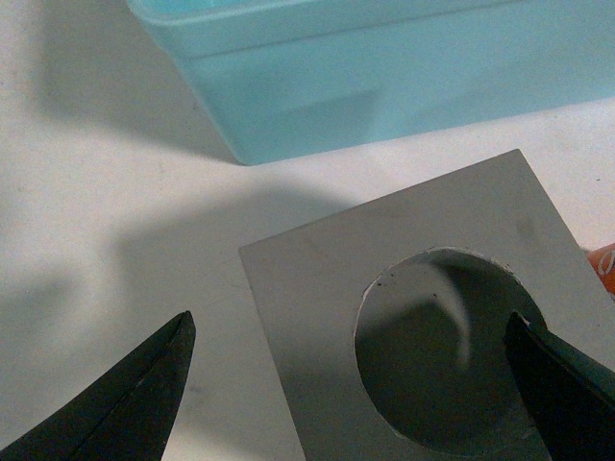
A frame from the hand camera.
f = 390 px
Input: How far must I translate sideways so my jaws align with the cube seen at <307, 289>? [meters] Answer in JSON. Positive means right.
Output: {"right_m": -0.009}
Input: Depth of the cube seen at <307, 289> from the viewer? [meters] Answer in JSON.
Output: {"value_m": 0.099}
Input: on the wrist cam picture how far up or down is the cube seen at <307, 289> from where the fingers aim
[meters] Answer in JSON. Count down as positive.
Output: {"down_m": -0.008}
